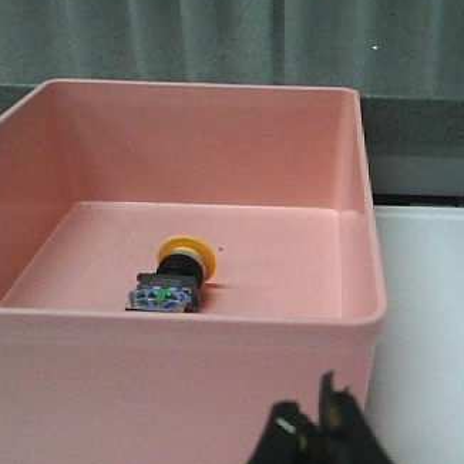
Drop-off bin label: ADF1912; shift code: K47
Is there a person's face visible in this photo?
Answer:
No, there isn't.
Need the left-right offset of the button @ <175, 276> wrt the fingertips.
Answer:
left by 0.08 m
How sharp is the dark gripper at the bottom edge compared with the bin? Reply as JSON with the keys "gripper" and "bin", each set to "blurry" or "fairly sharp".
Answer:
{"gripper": "blurry", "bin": "fairly sharp"}
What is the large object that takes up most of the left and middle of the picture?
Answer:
It is a pink, open-topped plastic bin.
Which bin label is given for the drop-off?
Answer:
ADF1912
